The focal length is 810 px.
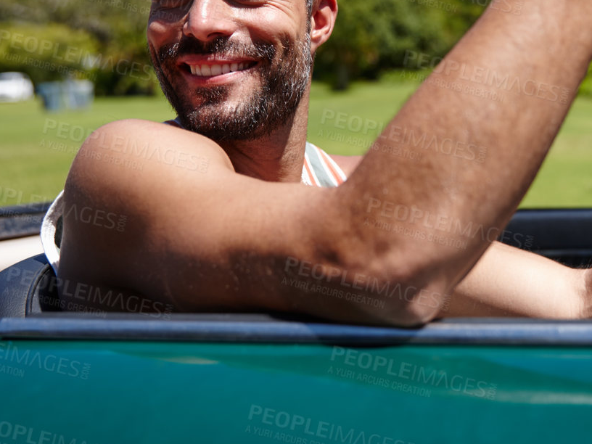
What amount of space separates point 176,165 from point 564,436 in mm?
768

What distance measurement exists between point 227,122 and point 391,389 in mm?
806

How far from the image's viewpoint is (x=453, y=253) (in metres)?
1.17

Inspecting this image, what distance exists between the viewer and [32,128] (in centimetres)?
2452

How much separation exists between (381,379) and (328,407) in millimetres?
82

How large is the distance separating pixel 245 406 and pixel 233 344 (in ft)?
0.35

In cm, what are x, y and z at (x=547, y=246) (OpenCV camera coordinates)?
(79, 8, 247)

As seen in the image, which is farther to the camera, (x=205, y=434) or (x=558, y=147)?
(x=558, y=147)

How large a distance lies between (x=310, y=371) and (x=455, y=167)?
0.36 metres

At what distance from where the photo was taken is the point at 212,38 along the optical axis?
1680mm

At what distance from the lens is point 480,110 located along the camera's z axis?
1.12 metres

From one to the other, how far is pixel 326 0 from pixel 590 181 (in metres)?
8.73

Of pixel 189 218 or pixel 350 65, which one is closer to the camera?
pixel 189 218

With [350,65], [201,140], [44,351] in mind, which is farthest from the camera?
[350,65]

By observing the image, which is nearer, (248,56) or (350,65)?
(248,56)

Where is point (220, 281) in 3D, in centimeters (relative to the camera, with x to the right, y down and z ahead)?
(-12, 9, 133)

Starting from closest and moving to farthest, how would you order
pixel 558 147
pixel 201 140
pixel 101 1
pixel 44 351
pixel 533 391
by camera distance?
1. pixel 533 391
2. pixel 44 351
3. pixel 201 140
4. pixel 558 147
5. pixel 101 1

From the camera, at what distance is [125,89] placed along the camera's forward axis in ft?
147

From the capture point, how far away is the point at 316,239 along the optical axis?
1214 mm

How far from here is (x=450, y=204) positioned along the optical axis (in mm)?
1126

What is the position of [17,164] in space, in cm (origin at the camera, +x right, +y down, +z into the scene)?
(-493, -107, 1519)

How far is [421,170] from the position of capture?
1133mm

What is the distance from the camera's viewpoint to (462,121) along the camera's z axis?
1127 millimetres
